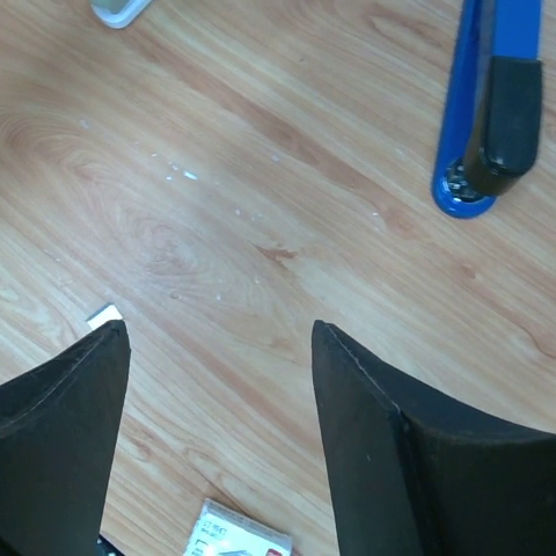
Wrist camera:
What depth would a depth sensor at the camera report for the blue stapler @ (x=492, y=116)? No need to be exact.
It's roughly 24 cm from the lens.
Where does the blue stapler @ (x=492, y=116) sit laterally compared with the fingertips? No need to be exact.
Probably 14 cm to the right.
